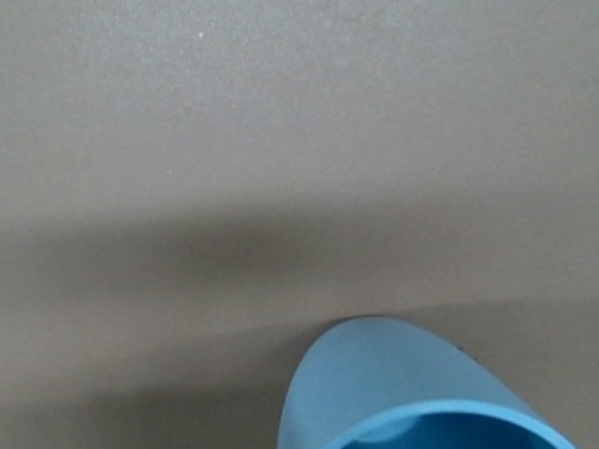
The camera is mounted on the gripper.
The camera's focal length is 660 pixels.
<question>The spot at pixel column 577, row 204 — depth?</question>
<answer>Somewhere near 24.5 centimeters.</answer>
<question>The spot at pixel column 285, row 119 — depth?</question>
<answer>Somewhere near 23.1 centimeters.</answer>
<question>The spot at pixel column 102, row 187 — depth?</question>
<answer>Somewhere near 23.1 centimeters.</answer>
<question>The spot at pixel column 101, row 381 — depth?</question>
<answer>Somewhere near 24.5 centimeters.</answer>
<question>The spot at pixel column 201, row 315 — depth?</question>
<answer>Somewhere near 24.2 centimeters.</answer>
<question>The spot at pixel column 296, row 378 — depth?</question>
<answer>Somewhere near 22.7 centimeters.</answer>
